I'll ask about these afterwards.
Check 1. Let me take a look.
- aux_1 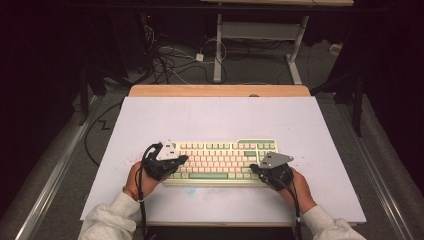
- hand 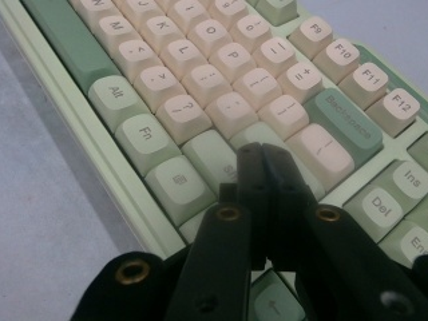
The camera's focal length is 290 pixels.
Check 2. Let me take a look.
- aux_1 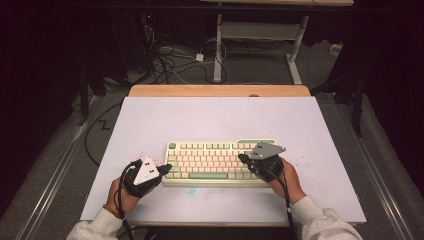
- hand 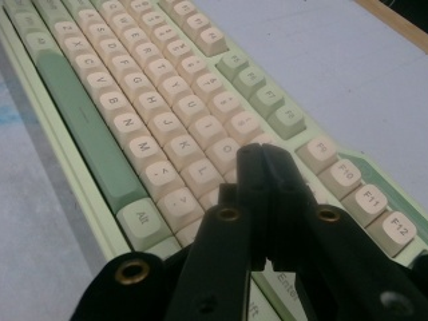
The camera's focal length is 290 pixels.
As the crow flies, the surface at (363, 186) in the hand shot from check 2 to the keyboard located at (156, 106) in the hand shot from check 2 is 12cm.
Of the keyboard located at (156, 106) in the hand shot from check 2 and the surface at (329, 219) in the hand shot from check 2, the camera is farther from the keyboard located at (156, 106) in the hand shot from check 2.
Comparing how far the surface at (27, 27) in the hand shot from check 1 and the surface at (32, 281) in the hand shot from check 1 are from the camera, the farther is the surface at (27, 27) in the hand shot from check 1.
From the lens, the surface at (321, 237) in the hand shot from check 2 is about 6cm away.
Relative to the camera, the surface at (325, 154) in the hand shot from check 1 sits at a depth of 12cm.
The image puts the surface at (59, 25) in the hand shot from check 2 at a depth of 20cm.
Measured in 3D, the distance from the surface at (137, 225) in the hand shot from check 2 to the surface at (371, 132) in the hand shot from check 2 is 20cm.
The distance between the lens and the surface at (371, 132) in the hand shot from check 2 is 23cm.
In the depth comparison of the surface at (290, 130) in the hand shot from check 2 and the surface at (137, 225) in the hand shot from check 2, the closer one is the surface at (137, 225) in the hand shot from check 2.
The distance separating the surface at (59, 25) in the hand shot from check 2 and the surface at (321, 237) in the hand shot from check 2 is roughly 22cm.
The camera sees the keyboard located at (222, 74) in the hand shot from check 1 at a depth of 14cm.
